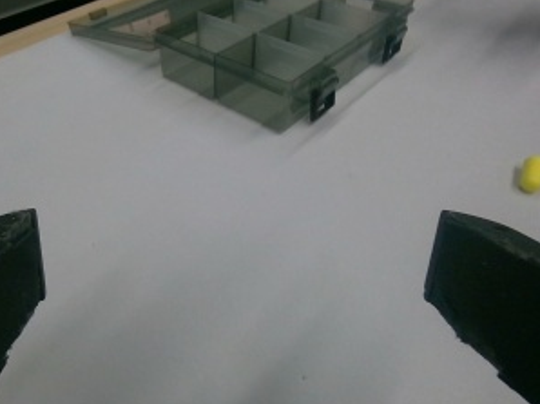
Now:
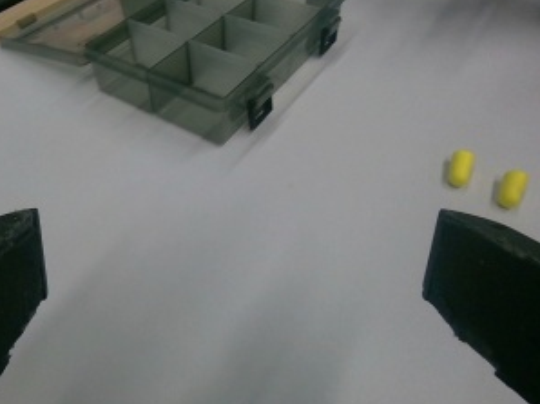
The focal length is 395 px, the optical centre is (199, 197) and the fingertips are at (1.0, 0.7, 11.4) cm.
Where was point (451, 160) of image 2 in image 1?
[522, 165]
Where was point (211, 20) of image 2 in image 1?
[278, 18]
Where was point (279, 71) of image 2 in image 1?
[344, 69]
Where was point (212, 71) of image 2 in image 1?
[277, 63]
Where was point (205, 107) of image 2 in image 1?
[270, 90]
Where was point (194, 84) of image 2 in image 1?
[260, 70]
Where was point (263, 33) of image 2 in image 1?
[329, 33]
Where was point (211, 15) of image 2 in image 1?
[278, 14]
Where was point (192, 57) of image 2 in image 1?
[258, 49]
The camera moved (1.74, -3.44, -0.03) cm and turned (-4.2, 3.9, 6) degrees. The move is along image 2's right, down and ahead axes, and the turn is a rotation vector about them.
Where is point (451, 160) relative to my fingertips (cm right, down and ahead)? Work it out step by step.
Same point in image 1: (522, 165)
Lens distortion: small
Without the rotation = (522, 165) rotated by (4.2, -3.9, -6) degrees = (477, 107)
Disparity in y = 107 - 160 = -53 px
Pixels from centre = 107 - 197 = -90 px
Depth = (focal length × move down - pixels from centre × move ahead) / disparity = (395 × (-3.44) - (-90) × (-0.03)) / (-53) = (-1358.8 - 2.7) / (-53) = -1361.5 / (-53) = 25.7 cm
Right of the camera = (x - centre x) × depth / focal length = (451 - 199) × 25.7 / 395 = 16.4 cm
Down from the camera = (y - centre y) × depth / focal length = (160 - 197) × 25.7 / 395 = -2.4 cm
From the fingertips = (right, down, depth) - fingertips = (16.4, -2.4, 25.7) - (1.0, 0.7, 11.4) = (15.4, -3.1, 14.3) cm
Would the fingertips close on that exact spot? no
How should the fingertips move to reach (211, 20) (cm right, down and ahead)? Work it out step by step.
Same point in image 1: (278, 18)
Lens distortion: small
Without the rotation = (278, 18) rotated by (4.2, -3.9, -6) degrees = (232, -22)
Disparity in y = -22 - 20 = -42 px
Pixels from centre = -22 - 197 = -219 px
Depth = (focal length × move down - pixels from centre × move ahead) / disparity = (395 × (-3.44) - (-219) × (-0.03)) / (-42) = (-1358.8 - 6.57) / (-42) = -1365.37 / (-42) = 32.5 cm
Right of the camera = (x - centre x) × depth / focal length = (211 - 199) × 32.5 / 395 = 1.0 cm
Down from the camera = (y - centre y) × depth / focal length = (20 - 197) × 32.5 / 395 = -14.6 cm
From the fingertips = (right, down, depth) - fingertips = (1.0, -14.6, 32.5) - (1.0, 0.7, 11.4) = (0.0, -15.3, 21.1) cm
Would the fingertips close on that exact spot? no
